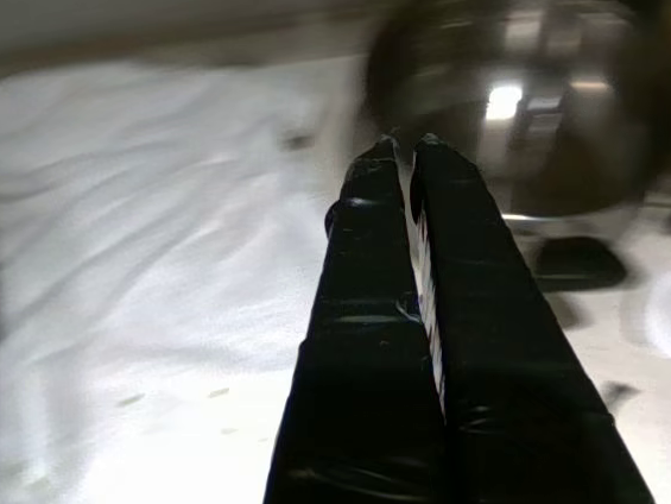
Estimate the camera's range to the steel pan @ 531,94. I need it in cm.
Roughly 63.1 cm
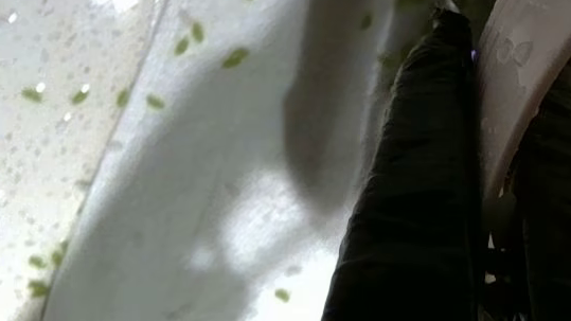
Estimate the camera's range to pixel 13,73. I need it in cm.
Roughly 32.1 cm
